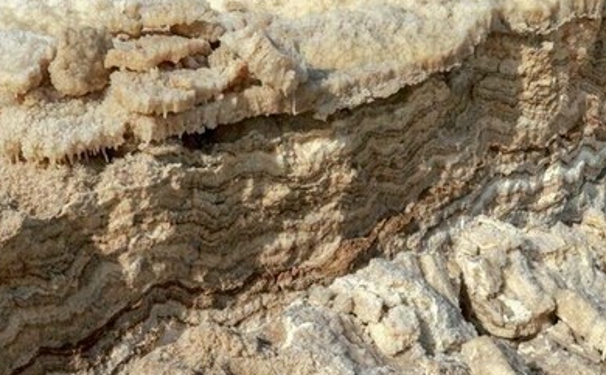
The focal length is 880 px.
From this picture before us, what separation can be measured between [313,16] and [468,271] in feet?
4.07

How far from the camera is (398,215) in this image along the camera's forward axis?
3.66m

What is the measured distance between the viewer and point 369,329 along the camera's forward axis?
10.7 feet

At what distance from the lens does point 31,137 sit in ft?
9.12

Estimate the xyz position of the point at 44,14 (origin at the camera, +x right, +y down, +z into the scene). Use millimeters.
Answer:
(-883, -591, 3107)

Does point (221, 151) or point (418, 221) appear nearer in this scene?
point (221, 151)

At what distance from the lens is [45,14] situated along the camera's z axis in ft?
10.2

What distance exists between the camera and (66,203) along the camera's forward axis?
2779mm

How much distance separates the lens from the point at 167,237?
299 cm

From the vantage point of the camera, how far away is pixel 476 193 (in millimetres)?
3992

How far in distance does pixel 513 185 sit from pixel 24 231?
237cm

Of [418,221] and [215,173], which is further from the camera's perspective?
[418,221]

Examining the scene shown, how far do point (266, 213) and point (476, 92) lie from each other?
4.09ft

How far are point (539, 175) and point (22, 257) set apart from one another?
102 inches

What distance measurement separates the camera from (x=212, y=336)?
3084 mm

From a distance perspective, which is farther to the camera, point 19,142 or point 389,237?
point 389,237

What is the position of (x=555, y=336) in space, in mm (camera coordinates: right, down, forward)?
(1046, 618, 3564)

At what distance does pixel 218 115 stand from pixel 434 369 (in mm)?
1176

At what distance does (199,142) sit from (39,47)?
59 centimetres

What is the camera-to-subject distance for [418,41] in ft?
11.3

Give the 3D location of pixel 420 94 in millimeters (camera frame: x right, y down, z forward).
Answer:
(478, -379, 3557)
